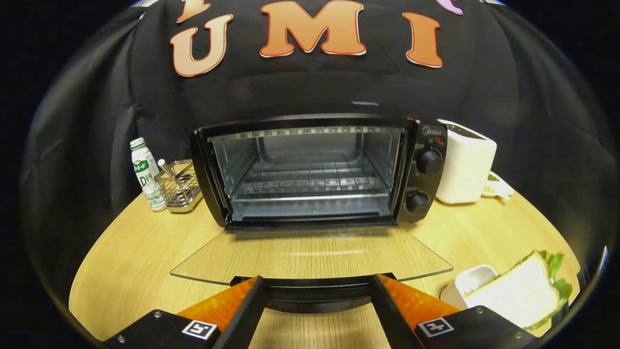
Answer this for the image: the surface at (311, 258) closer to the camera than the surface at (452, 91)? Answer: yes
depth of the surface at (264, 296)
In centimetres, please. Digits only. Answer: 12.1
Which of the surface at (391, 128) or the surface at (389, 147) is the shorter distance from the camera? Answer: surface at (391, 128)
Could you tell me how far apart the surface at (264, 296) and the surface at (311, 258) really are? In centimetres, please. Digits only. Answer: 13.9
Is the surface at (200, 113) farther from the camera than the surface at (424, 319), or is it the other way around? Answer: surface at (200, 113)
